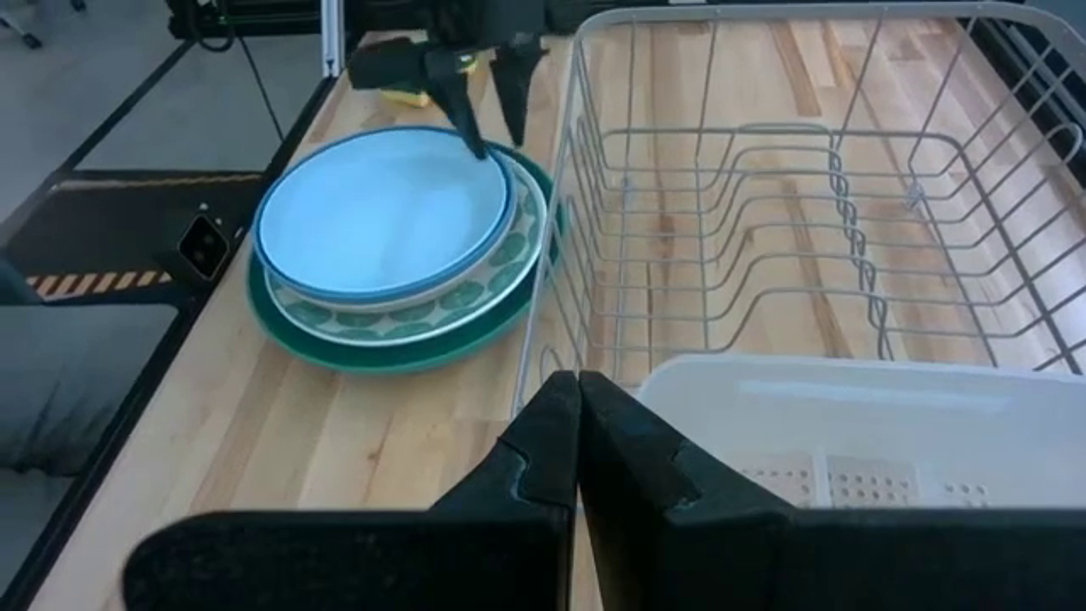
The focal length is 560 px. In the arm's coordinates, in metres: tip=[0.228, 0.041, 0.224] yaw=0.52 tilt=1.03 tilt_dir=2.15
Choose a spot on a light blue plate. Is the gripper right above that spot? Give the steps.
Light blue plate: pixel (386, 213)
Going straight down, the gripper lands at: (606, 609)
Error right in the picture ~ -0.155 m
Error up in the picture ~ 0.273 m
Picture right, in the arm's axes = (cos(yaw), sin(yaw)) = (cos(0.52), sin(0.52)) = (0.868, 0.497)
Picture up, in the arm's axes = (-sin(yaw), cos(yaw)) = (-0.497, 0.868)
Move = error right * picture right + error up * picture up = -0.155 * (0.868, 0.497) + 0.273 * (-0.497, 0.868) = (-0.270, 0.160) m
New position = tip + move = (0.228, 0.041) + (-0.270, 0.160) = (-0.042, 0.201) m
Distance to move = sqrt((-0.270)**2 + 0.160**2) = 0.314 m
Lined up (within 0.02 m)? 0.314 >= 0.02, so no
